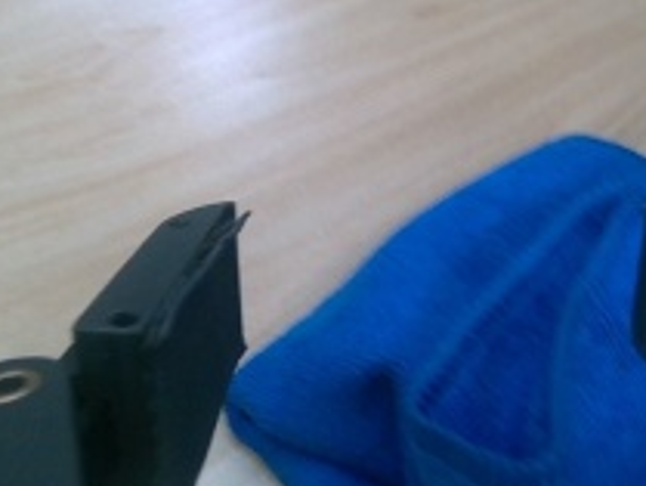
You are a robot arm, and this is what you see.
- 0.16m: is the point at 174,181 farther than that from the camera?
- yes
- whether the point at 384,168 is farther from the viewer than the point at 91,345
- yes
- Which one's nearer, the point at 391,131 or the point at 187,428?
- The point at 187,428 is nearer the lens.
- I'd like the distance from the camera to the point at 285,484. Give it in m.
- It's about 0.172m away.
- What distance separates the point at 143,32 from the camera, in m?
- Around 0.288m.
